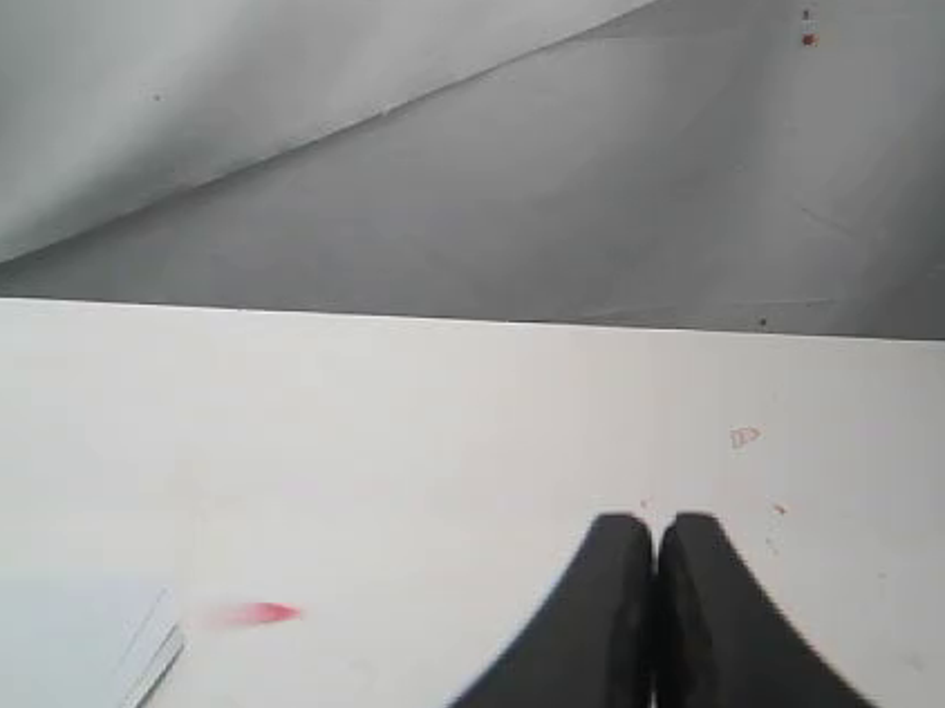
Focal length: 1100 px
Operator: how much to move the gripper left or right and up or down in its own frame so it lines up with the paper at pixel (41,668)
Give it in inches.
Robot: left 8.3 inches / down 6.8 inches
